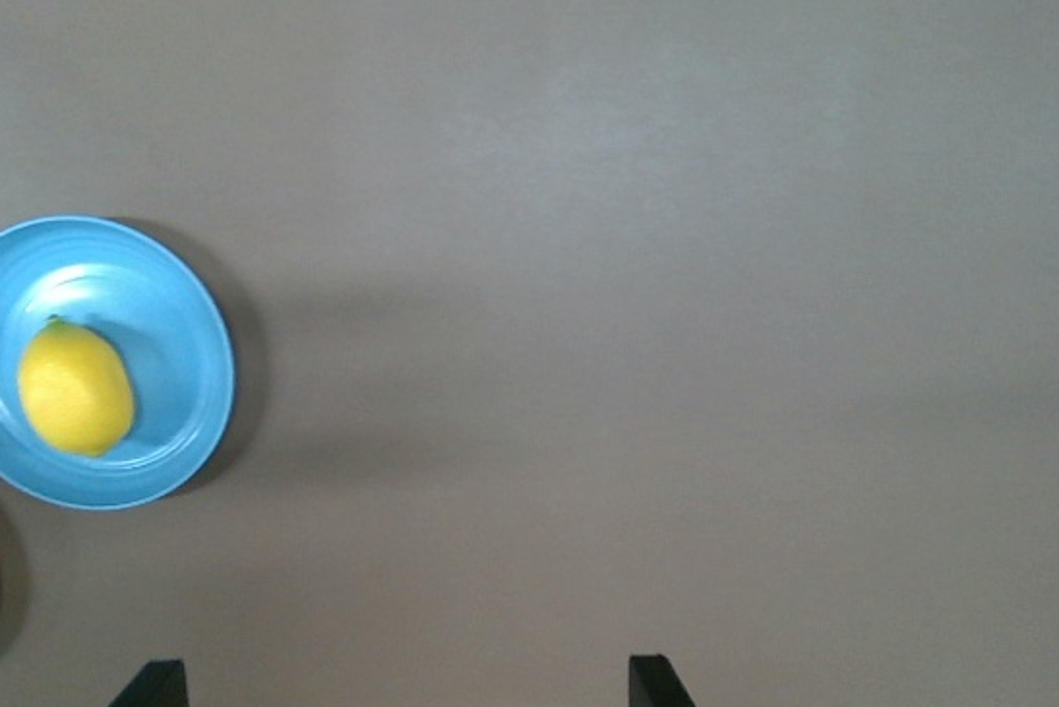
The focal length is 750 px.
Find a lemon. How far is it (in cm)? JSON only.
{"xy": [76, 388], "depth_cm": 45.8}
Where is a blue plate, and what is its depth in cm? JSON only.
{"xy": [165, 314], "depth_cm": 50.3}
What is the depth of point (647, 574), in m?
0.549
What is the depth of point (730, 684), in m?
0.569
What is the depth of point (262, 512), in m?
0.540
